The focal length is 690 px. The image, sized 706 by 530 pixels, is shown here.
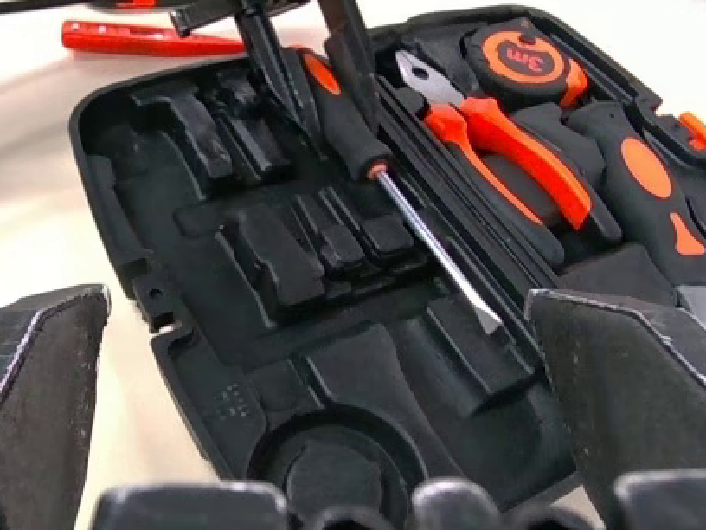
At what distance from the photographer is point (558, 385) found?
98mm

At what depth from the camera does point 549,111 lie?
0.36m

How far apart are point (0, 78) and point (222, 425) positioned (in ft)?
0.80

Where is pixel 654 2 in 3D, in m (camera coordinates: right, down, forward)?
(0.208, -0.182, 0.506)

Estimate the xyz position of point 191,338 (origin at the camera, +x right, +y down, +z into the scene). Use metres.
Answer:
(-0.057, 0.026, 0.238)

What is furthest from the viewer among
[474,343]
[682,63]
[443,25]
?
[682,63]

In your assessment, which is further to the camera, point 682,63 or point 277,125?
point 682,63

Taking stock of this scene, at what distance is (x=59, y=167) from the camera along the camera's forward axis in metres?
0.31

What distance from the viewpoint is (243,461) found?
0.711 feet

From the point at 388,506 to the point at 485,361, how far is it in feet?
0.23

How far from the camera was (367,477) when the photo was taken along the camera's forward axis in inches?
8.87

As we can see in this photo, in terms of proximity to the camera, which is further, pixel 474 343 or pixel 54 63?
pixel 54 63

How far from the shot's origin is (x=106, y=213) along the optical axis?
0.882 ft

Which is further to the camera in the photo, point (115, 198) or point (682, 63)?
point (682, 63)

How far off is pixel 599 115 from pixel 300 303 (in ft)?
0.64

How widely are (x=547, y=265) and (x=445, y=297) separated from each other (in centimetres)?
4.3

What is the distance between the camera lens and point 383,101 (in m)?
0.34

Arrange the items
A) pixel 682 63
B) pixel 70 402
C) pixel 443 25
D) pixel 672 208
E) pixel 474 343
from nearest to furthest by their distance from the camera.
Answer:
pixel 70 402, pixel 474 343, pixel 672 208, pixel 443 25, pixel 682 63

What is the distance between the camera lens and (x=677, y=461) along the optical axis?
0.07 metres

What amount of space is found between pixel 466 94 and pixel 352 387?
0.18 meters

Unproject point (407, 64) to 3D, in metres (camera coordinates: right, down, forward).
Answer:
(0.028, -0.104, 0.367)

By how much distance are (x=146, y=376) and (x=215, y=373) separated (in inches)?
1.44

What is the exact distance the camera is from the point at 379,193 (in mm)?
306
